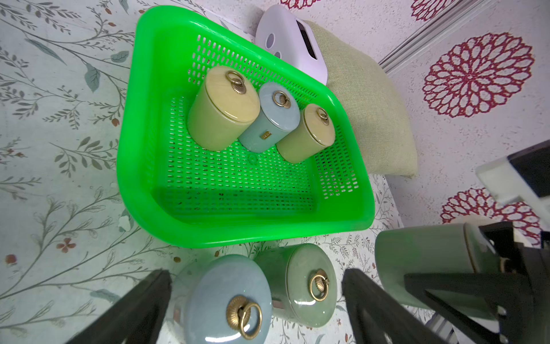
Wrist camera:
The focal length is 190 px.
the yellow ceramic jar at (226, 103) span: 10.8 centimeters
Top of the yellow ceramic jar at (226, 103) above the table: 10.0 centimeters
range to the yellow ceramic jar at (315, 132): 32.2 centimeters
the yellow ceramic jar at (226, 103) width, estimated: 7.5 centimeters
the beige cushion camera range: 41.3 centimeters
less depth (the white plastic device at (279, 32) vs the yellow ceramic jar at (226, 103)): the yellow ceramic jar
